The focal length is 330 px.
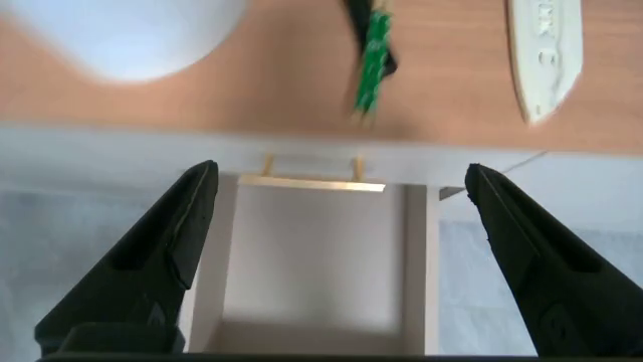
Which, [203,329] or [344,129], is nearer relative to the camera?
[344,129]

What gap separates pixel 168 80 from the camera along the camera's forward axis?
224mm

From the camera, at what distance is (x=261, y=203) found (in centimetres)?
58.5

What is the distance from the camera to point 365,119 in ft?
0.720

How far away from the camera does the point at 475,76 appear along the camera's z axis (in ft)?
0.744

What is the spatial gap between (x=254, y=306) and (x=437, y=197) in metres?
0.360

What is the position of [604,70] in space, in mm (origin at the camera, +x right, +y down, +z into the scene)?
(201, -77, 230)

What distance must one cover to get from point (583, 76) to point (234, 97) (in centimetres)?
24.3

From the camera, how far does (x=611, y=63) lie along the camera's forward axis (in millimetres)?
231

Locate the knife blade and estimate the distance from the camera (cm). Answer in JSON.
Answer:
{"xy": [548, 50], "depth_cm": 22.1}

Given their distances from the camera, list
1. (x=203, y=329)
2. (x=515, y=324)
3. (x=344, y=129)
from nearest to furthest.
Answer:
(x=344, y=129) → (x=203, y=329) → (x=515, y=324)

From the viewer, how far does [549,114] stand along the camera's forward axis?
0.701 ft

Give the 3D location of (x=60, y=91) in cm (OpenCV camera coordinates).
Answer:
(-18.1, -6.2, 22.7)

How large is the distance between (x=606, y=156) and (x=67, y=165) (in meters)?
0.469

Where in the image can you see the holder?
(132, 36)

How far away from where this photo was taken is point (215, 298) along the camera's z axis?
0.527m

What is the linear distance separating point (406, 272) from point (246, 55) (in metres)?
0.452

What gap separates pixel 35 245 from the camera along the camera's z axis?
0.978 metres

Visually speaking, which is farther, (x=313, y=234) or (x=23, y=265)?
(x=23, y=265)
